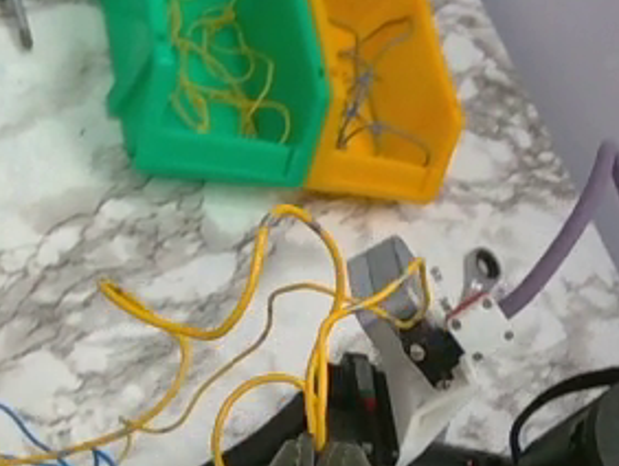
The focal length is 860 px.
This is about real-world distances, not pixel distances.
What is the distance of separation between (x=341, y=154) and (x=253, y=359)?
15.5 cm

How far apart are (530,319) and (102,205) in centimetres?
36.6

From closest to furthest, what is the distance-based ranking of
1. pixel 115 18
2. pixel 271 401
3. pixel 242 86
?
pixel 271 401 < pixel 115 18 < pixel 242 86

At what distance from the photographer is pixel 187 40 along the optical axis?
24.47 inches

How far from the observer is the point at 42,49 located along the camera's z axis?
56.1 centimetres

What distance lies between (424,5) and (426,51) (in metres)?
0.038

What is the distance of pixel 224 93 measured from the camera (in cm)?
61.9

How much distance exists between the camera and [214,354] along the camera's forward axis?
527mm

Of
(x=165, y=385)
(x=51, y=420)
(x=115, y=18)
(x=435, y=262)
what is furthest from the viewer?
(x=435, y=262)

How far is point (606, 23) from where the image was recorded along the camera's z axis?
81.4 centimetres

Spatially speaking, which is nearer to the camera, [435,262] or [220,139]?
[220,139]

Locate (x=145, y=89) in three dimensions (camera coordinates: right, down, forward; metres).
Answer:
(-0.094, -0.081, 0.520)

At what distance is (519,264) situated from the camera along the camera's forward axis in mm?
734

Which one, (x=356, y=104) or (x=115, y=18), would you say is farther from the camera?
(x=356, y=104)

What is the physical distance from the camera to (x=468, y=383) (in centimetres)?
30.8

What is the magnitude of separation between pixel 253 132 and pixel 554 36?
0.383 meters

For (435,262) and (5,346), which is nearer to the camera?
(5,346)

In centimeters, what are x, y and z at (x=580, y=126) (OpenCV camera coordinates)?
(26.6, -10.3, 84.9)

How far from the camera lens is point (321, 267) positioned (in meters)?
0.608

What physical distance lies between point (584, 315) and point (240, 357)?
0.364 metres

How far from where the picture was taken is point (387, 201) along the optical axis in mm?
677

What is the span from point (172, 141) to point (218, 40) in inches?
5.35

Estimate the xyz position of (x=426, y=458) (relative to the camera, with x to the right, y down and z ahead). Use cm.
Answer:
(4.8, 9.1, 34.0)
